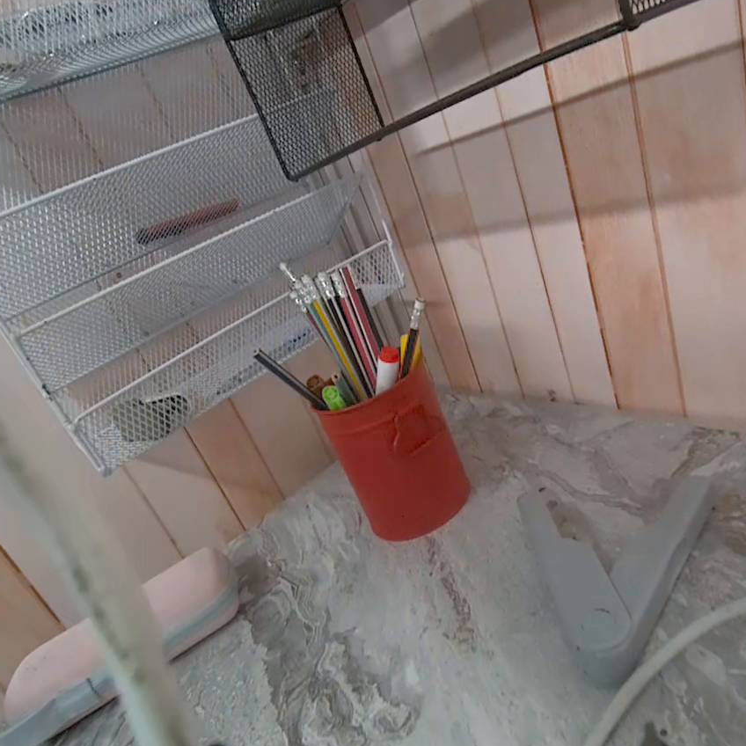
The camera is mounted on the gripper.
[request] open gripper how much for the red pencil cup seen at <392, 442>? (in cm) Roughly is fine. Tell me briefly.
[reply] Somewhere near 8 cm.
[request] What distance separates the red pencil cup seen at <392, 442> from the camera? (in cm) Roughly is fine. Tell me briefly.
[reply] Roughly 43 cm.
